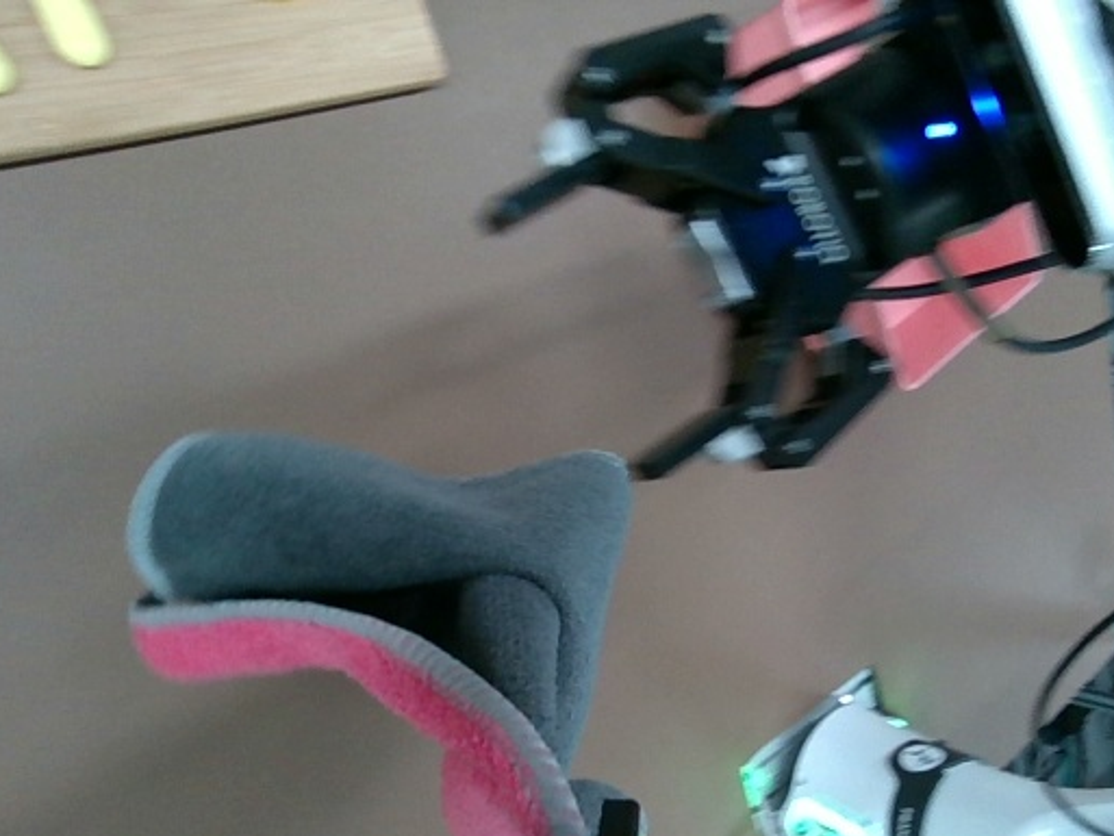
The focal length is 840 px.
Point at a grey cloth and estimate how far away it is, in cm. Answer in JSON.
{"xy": [494, 565], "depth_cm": 19.0}
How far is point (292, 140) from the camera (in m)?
0.50
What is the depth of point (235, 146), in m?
0.48
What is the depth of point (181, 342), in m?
0.48
